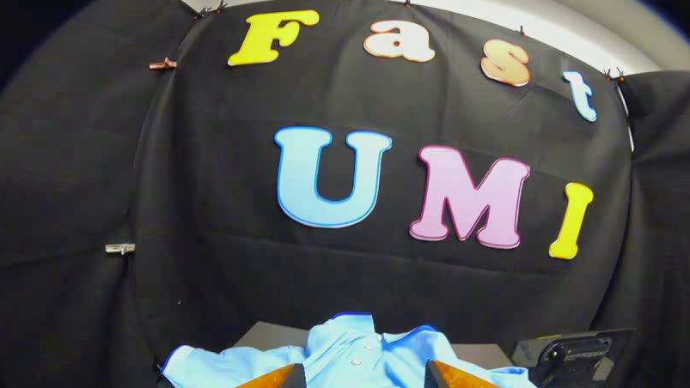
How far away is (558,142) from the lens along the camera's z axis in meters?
0.798

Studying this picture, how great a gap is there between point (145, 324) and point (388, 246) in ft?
3.211

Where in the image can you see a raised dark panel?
(573,360)

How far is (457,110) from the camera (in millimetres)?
821

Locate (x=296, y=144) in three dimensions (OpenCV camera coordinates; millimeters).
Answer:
(-144, -174, 830)

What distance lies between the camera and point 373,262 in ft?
2.592

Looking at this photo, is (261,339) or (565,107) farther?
(565,107)

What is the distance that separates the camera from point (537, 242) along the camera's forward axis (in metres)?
0.768

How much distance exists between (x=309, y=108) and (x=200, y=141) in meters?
0.381

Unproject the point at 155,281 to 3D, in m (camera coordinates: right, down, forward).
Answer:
(-0.703, 0.319, 0.813)

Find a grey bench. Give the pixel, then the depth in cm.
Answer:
(474, 354), 30.4 cm

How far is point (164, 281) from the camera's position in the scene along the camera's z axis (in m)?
0.824

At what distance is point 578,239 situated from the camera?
762mm

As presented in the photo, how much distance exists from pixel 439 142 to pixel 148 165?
98.7 cm

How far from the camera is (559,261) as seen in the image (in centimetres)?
75.7

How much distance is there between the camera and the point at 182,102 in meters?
0.871

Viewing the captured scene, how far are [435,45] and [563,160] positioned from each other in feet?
2.130

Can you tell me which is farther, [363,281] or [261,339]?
[363,281]

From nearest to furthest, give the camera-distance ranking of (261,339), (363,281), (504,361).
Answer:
(504,361) < (261,339) < (363,281)
